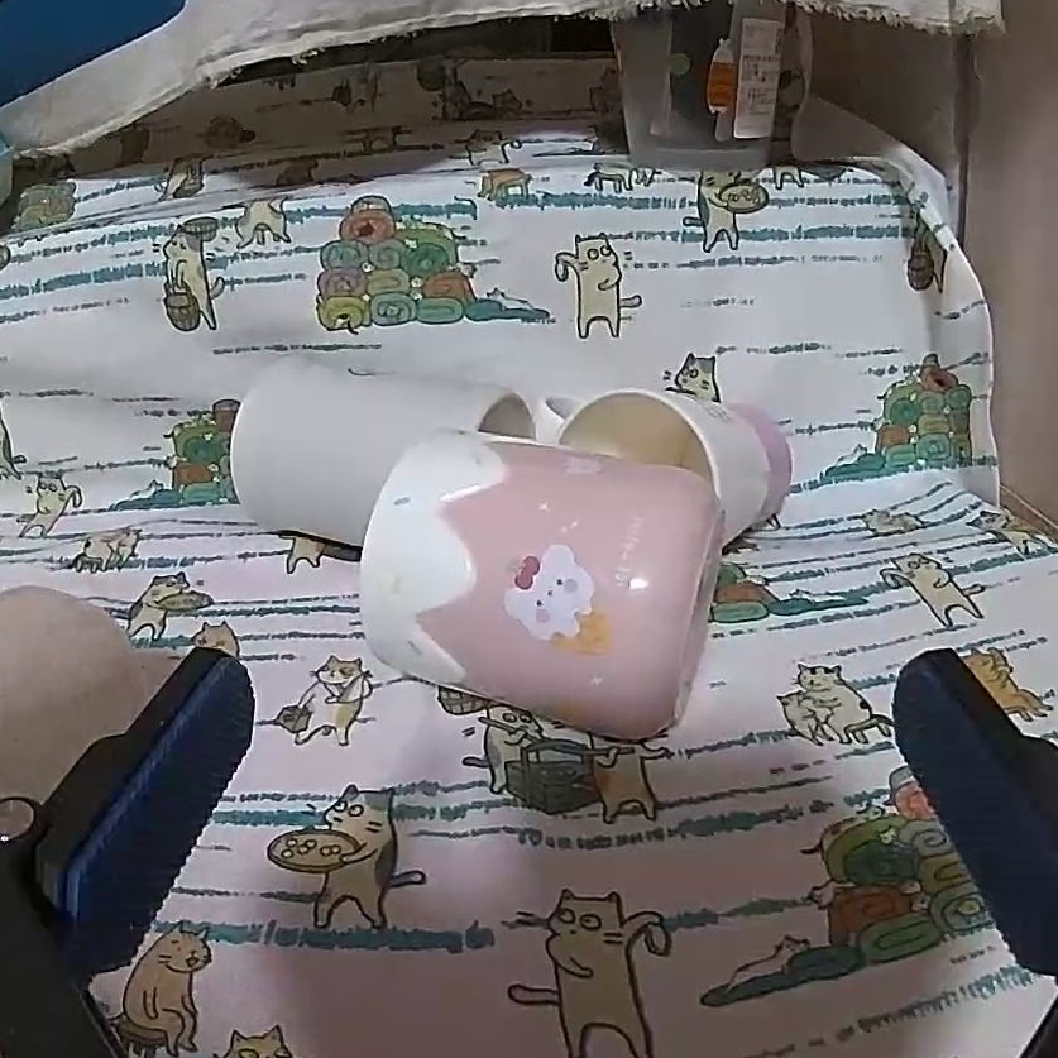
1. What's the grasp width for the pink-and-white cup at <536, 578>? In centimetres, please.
approx. 9.7 cm
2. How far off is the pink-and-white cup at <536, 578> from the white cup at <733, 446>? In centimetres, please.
approx. 13.9 cm
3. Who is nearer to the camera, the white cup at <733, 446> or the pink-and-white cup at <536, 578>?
the pink-and-white cup
